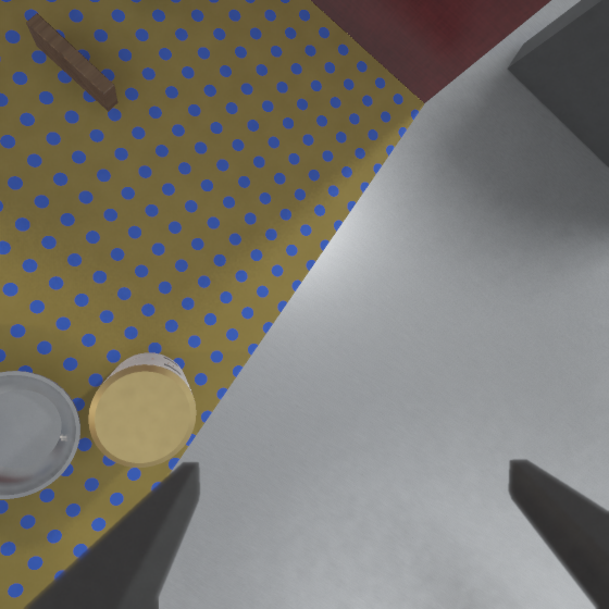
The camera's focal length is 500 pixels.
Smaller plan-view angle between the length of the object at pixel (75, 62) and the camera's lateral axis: 41°
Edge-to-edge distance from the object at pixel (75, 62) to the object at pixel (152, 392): 210 mm
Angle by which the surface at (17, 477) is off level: 41°
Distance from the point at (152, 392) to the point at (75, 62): 269 mm
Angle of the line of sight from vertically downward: 16°
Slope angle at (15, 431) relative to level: 0°
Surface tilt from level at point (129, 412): 0°
